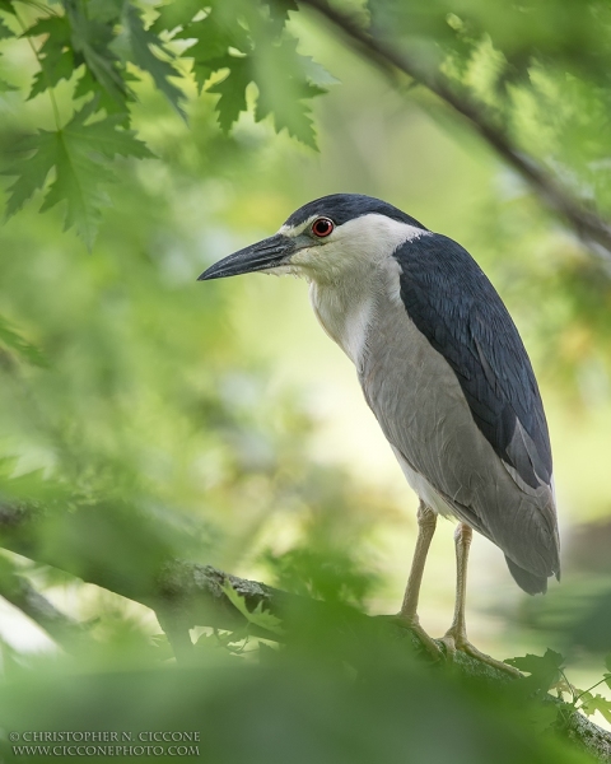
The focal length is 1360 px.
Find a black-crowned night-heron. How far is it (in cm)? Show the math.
Position in the image: (429, 381)
Edge pixels: (330, 198), (544, 591)
Apparent span = √((544 − 330)² + (591 − 198)²) = 447 px
True span ≈ 37.0 cm
Depth = focal length × true span / apparent span = 1360 × 37.0 / 447 = 112.6 cm
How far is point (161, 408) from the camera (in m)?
1.606
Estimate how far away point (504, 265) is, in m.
1.599
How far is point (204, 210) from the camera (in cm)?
160.8
